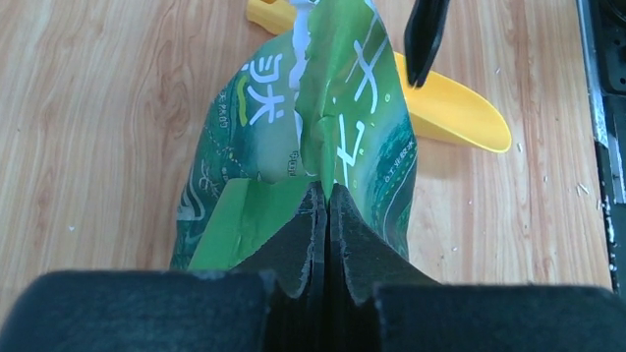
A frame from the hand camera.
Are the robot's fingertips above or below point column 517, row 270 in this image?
above
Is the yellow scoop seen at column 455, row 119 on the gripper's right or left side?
right
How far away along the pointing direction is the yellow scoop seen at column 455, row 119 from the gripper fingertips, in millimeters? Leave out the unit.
136
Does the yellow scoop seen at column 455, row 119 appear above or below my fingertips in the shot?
above
